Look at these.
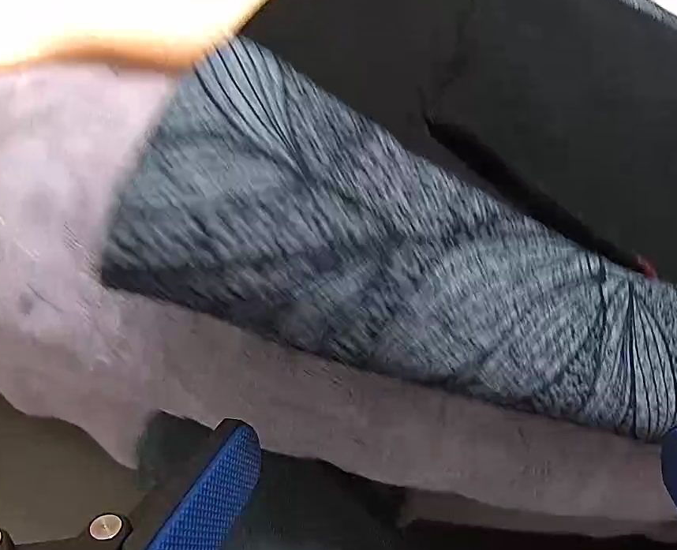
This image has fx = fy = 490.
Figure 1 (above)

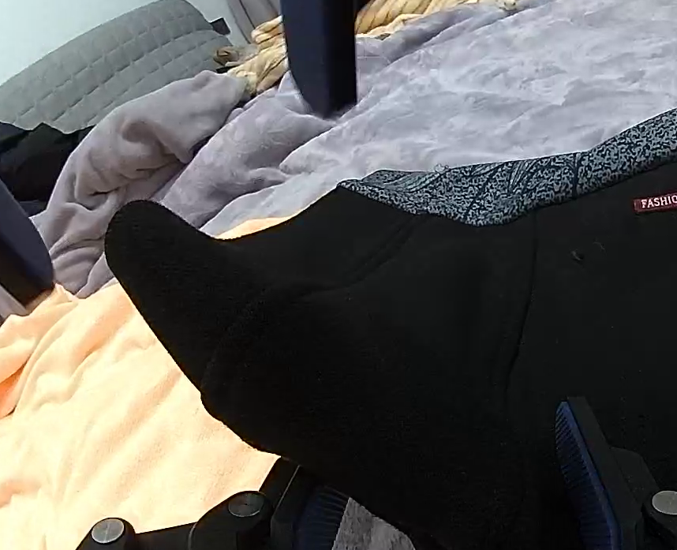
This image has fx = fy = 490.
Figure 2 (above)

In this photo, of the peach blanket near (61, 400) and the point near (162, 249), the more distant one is the peach blanket.
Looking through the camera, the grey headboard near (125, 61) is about 1.314 m away.
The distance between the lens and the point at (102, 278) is 0.505 m.
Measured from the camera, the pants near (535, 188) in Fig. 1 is 0.136 m away.
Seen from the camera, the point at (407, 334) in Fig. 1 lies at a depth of 0.092 m.
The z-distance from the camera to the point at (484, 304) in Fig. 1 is 0.097 m.
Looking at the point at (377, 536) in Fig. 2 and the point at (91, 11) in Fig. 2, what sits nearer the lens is the point at (377, 536) in Fig. 2.
